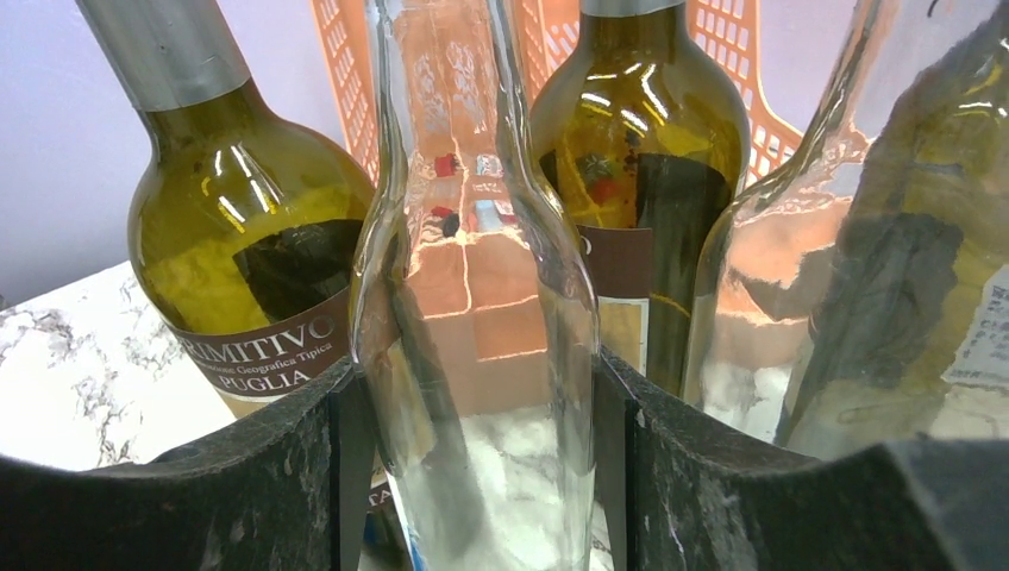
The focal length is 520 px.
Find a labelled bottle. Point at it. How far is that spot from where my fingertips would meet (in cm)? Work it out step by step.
Where the fingertips would meet: at (489, 354), depth: about 14.9 cm
Labelled bottle: at (254, 193), depth: about 13.2 cm
Forward = object depth - fingertip depth = 13.2 - 14.9 = -1.7 cm
Right of the fingertips: about -6.0 cm
Down from the fingertips: about -4.3 cm
Total distance = sqrt(forward^2 + right^2 + down^2) = sqrt((-1.7)^2 + (-6.0)^2 + (-4.3)^2) = 7.6 cm
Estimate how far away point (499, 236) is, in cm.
9.6
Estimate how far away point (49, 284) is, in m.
0.54
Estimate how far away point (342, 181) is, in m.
0.15
